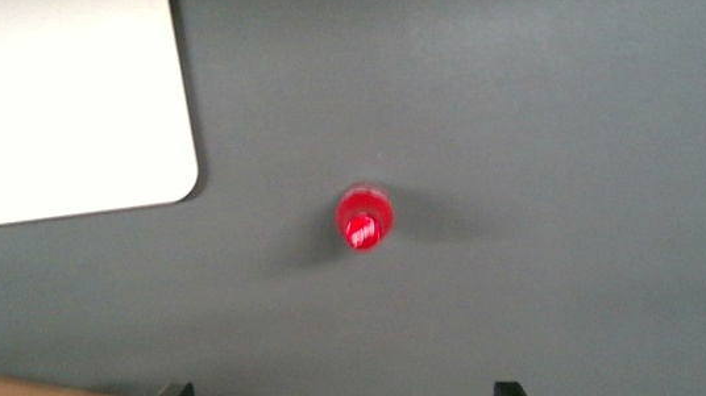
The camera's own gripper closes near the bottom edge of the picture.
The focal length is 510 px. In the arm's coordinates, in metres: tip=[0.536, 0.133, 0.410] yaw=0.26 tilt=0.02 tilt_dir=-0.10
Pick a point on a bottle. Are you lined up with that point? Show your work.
Bottle: at (365, 217)
Where the gripper would land: (353, 248)
Offset right in the picture ≈ 0.010 m
Offset up in the picture ≈ 0.022 m
Picture right, in the arm's axes = (cos(yaw), sin(yaw)) = (cos(0.26), sin(0.26)) = (0.966, 0.257)
Picture up, in the arm's axes = (-sin(yaw), cos(yaw)) = (-0.257, 0.966)
Move = offset right × picture right + offset up × picture up = 0.010 × (0.966, 0.257) + 0.022 × (-0.257, 0.966) = (0.004, 0.024) m
New position = tip + move = (0.536, 0.133) + (0.004, 0.024) = (0.540, 0.157) m
Distance to move = √(0.004² + 0.024²) = 0.024 m
Lined up (within 0.02 m)? 0.024 ≥ 0.02, so no
